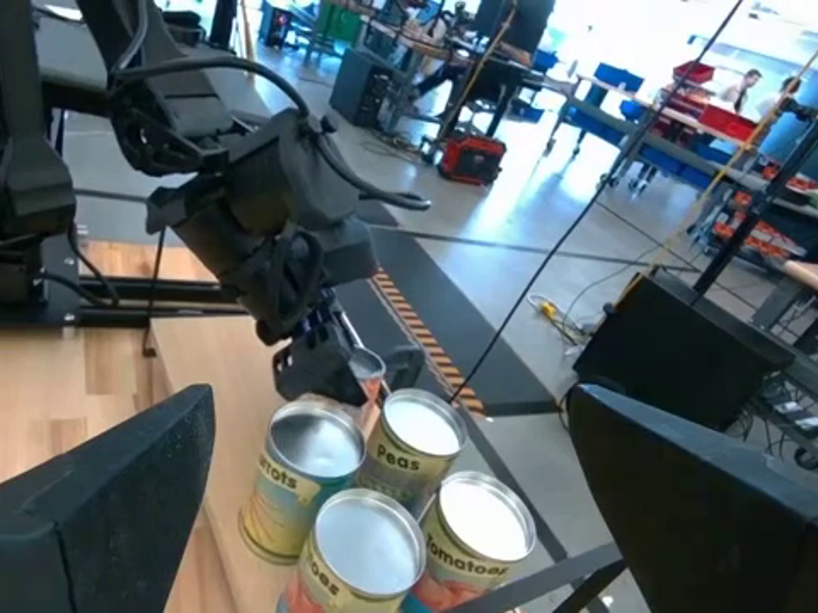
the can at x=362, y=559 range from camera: 30.8 cm
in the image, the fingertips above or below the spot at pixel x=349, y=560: above
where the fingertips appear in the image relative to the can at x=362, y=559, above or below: above
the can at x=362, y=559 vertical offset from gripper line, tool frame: down: 18.3 cm
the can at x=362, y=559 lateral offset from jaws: left: 0.3 cm
